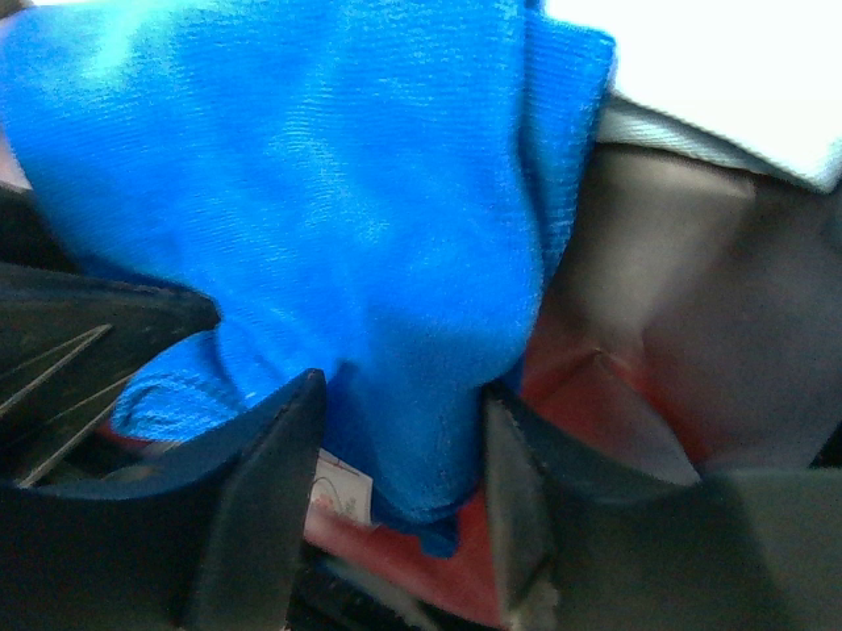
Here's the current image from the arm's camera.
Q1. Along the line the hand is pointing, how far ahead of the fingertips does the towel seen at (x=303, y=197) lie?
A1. 2.2 cm.

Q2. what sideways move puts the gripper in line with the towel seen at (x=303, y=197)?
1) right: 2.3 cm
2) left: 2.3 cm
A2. 2)

